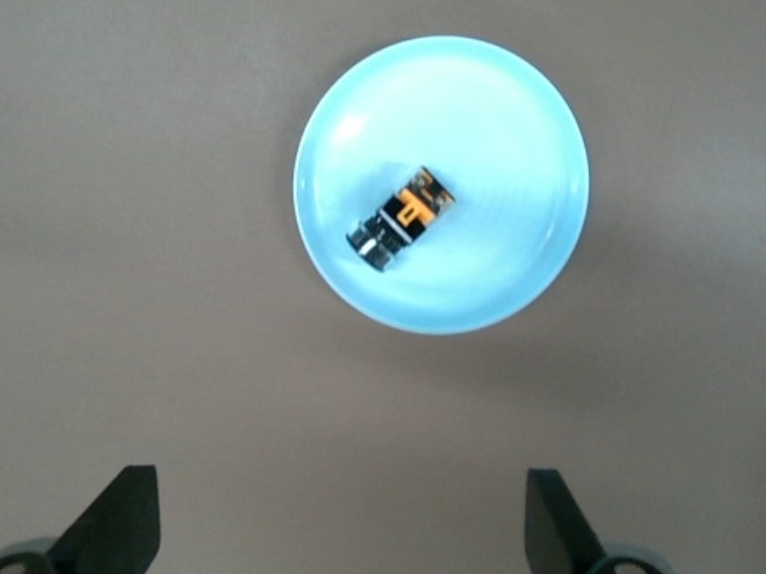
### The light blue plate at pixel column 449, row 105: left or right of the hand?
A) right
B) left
A) right

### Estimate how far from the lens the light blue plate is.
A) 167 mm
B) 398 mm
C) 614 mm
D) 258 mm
B) 398 mm

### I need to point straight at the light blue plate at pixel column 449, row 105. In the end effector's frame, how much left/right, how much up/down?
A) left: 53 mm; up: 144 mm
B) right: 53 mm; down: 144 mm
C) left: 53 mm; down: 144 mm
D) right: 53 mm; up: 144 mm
D) right: 53 mm; up: 144 mm

